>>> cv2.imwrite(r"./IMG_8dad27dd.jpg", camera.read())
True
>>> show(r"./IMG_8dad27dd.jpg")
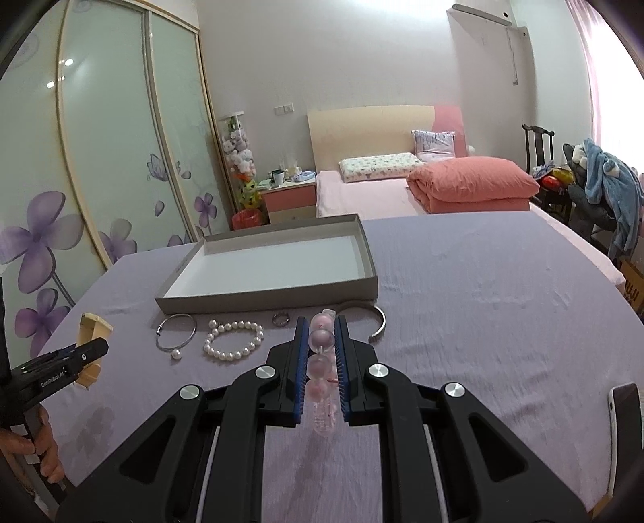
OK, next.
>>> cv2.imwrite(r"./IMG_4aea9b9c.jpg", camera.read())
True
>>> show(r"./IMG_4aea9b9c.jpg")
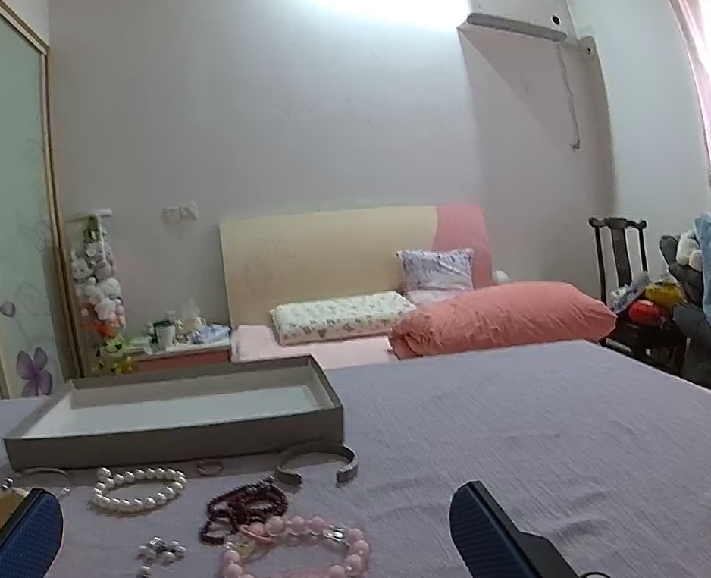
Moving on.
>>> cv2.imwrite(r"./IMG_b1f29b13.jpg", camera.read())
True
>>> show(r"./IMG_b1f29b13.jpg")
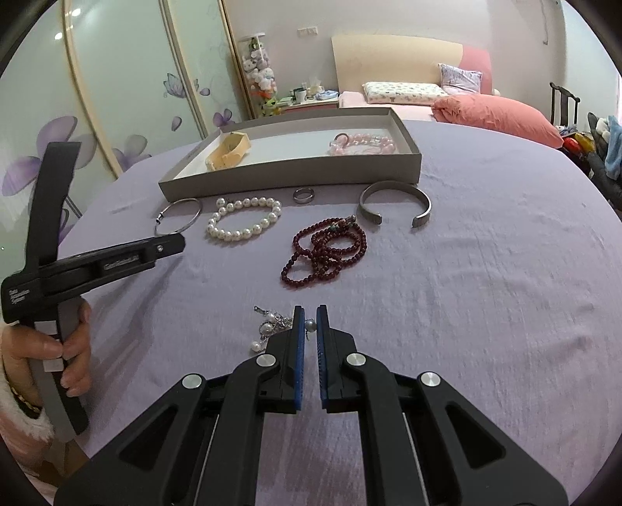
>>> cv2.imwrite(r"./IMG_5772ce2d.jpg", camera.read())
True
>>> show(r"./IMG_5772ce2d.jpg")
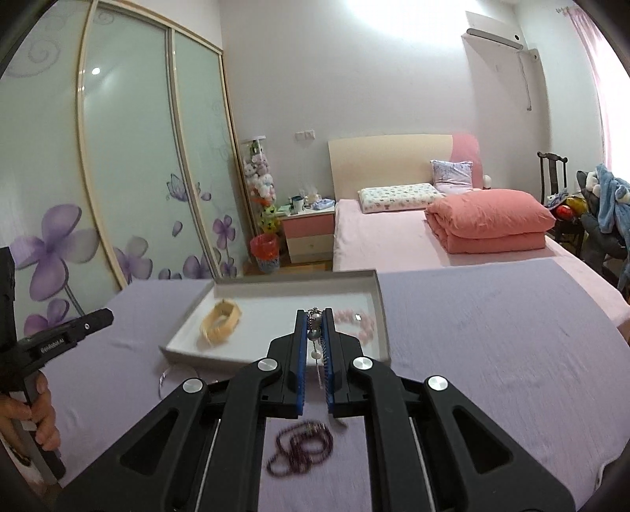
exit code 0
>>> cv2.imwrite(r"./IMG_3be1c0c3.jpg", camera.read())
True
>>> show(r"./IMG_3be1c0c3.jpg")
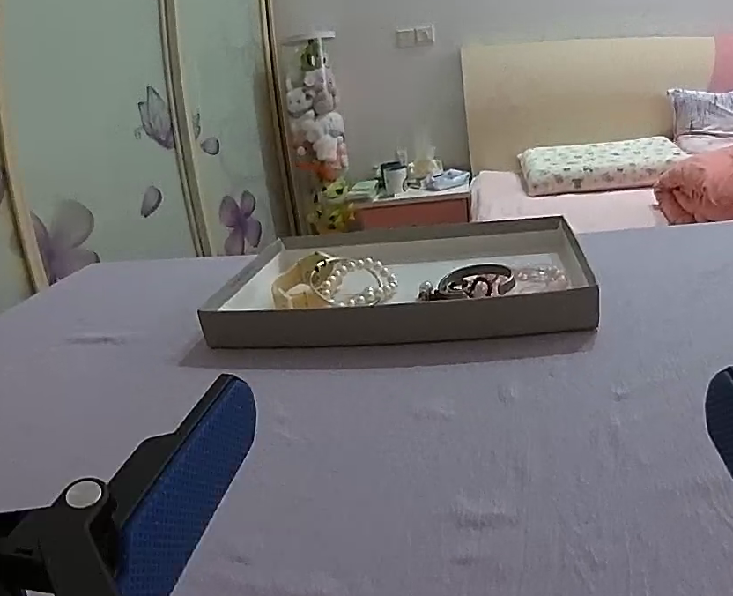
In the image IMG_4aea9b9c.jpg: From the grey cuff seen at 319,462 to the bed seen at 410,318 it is 1276 millimeters.
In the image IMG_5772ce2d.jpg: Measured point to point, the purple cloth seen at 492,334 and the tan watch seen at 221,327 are 398 millimeters apart.
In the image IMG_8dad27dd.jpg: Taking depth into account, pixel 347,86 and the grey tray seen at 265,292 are 2200 millimeters apart.
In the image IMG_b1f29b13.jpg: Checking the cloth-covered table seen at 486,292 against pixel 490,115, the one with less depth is the cloth-covered table seen at 486,292.
